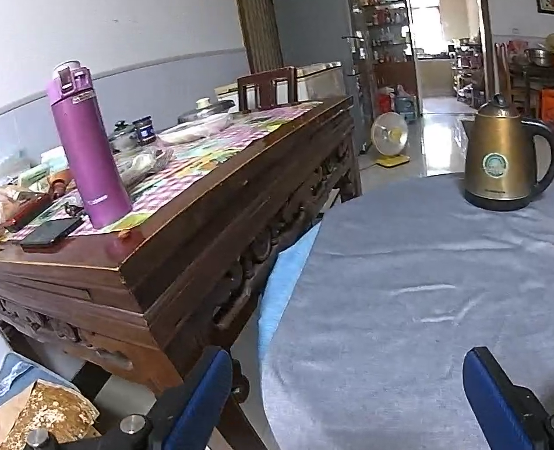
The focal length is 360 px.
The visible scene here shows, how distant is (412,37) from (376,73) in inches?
28.47

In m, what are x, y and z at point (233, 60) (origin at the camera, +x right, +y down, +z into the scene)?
(-0.345, -1.164, 2.359)

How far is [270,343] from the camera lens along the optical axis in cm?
45.7

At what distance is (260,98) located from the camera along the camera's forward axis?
161.3 centimetres

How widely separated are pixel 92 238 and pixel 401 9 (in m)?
4.852

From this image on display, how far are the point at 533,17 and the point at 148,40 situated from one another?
446.2cm

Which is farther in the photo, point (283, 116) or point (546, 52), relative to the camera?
point (546, 52)

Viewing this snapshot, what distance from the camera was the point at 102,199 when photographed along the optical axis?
0.424 m

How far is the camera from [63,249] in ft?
1.376

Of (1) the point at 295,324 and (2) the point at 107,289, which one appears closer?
(2) the point at 107,289

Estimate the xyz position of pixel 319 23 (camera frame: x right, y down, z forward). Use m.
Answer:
(0.289, -1.752, 2.731)

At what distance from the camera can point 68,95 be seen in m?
0.363

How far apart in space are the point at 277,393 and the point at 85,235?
0.321 m

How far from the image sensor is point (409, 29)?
3970 mm

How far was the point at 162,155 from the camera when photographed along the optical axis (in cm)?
67.2

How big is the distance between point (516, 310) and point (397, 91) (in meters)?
4.325

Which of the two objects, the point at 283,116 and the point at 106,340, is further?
the point at 283,116

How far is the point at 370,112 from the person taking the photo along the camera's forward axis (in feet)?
11.522

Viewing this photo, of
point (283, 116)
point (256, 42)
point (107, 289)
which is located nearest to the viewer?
point (107, 289)

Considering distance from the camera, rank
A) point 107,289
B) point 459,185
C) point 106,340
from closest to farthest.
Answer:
point 107,289 → point 106,340 → point 459,185

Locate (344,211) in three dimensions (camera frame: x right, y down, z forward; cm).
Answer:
(14.6, -2.9, 76.8)

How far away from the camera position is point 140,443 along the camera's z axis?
0.069m

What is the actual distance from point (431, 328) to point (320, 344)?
0.479ft
